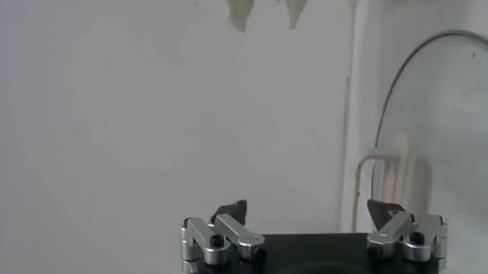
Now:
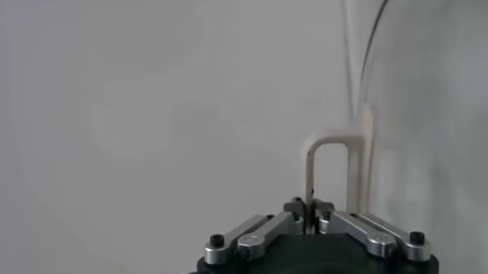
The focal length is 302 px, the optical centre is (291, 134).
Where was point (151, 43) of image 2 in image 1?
[178, 51]
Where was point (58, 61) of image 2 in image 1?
[89, 50]
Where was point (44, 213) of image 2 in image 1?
[42, 186]
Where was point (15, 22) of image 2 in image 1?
[58, 9]
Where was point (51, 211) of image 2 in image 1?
[50, 185]
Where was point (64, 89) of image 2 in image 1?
[89, 76]
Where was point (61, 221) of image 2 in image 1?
[58, 196]
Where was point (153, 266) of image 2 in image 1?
[137, 252]
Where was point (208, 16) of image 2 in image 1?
[234, 38]
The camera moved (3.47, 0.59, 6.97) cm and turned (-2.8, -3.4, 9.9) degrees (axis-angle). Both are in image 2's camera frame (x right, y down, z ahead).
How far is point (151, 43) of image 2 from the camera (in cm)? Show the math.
In image 1: (178, 51)
Lens distortion: small
Corrected for the turn = (178, 51) rotated by (2.8, 3.4, -9.9) degrees = (183, 56)
Shift in x = 183 − 151 = 32 px
Pixels from centre = 183 − 291 = -108 px
Depth = (focal length × move right − pixels from centre × move ahead) ÷ shift = (302 × 3.47 − (-108) × 6.97) ÷ 32 = (1047.94 − (-752.76)) ÷ 32 = 1800.7 ÷ 32 = 56.3 cm
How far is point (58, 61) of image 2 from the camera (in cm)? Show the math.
In image 1: (89, 50)
Lens distortion: small
Corrected for the turn = (89, 50) rotated by (2.8, 3.4, -9.9) degrees = (100, 71)
Shift in x = 100 − 58 = 42 px
Pixels from centre = 100 − 291 = -191 px
Depth = (focal length × move right − pixels from centre × move ahead) ÷ shift = (302 × 3.47 − (-191) × 6.97) ÷ 42 = (1047.94 − (-1331.27)) ÷ 42 = 2379.21 ÷ 42 = 56.6 cm
